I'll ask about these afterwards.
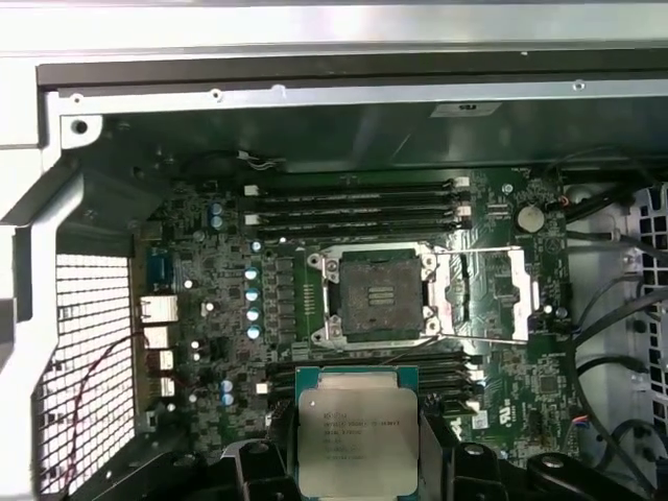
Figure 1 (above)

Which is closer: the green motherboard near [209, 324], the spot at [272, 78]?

the spot at [272, 78]

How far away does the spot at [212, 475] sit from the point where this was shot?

10.4 centimetres

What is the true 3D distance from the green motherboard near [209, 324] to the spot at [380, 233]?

14.0 centimetres

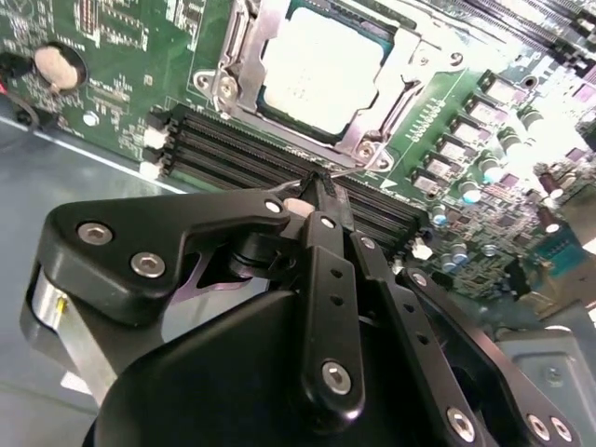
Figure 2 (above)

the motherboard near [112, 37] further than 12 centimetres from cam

yes

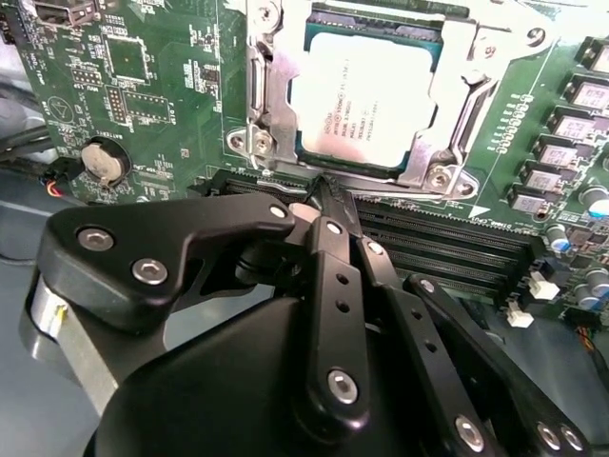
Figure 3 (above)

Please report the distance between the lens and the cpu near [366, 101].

12.8 centimetres

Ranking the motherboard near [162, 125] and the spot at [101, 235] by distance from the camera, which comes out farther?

the motherboard near [162, 125]

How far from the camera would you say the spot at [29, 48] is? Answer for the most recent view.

15.4 centimetres

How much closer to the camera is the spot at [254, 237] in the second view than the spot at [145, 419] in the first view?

15.4 centimetres

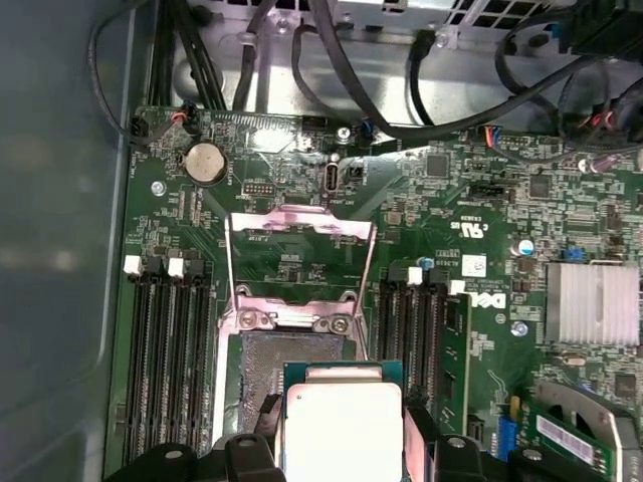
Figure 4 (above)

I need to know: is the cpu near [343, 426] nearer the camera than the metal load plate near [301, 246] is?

yes

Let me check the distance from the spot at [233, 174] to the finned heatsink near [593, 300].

19.8 centimetres

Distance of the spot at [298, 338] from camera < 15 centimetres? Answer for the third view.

yes

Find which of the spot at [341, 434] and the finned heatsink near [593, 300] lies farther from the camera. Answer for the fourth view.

the finned heatsink near [593, 300]

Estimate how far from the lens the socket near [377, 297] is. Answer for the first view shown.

30.0 centimetres

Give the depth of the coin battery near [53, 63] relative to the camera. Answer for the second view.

17.0 centimetres

